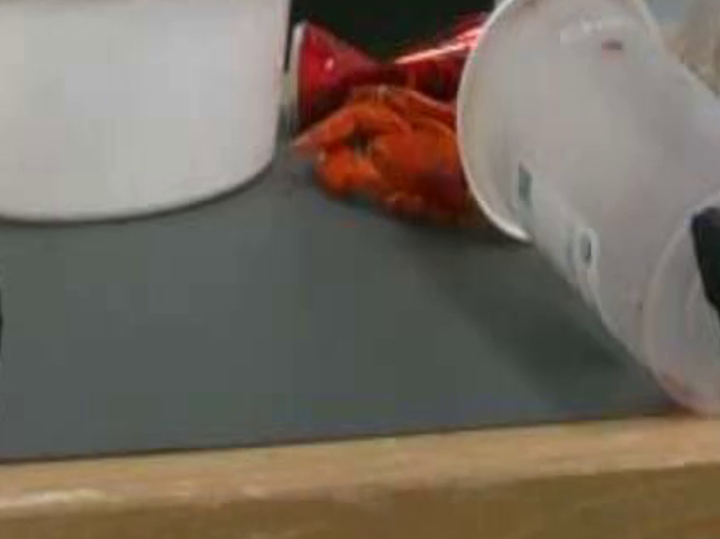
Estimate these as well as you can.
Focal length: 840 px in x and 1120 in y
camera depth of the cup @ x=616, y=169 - 265 mm
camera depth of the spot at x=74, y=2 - 356 mm
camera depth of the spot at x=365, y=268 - 356 mm
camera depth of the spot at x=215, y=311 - 320 mm
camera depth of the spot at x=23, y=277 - 347 mm
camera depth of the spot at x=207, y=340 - 300 mm
